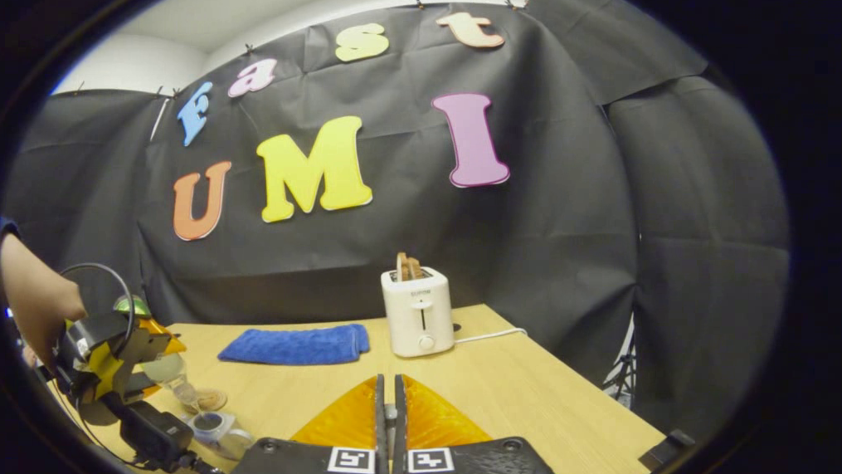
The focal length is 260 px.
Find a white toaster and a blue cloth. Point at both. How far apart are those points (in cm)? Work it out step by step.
White toaster: at (413, 297), depth ≈ 46.7 cm
Blue cloth: at (328, 345), depth ≈ 54.4 cm
Difference across the image ≈ 22.5 cm
Depth difference = 54.4 − 46.7 = 7.7 cm
Straight-line distance = √(difference across the image² + depth difference²) = √(22.5² + 7.7²) = 23.8 cm
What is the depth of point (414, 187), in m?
0.662
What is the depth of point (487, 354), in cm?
43.8
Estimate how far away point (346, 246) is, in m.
0.718
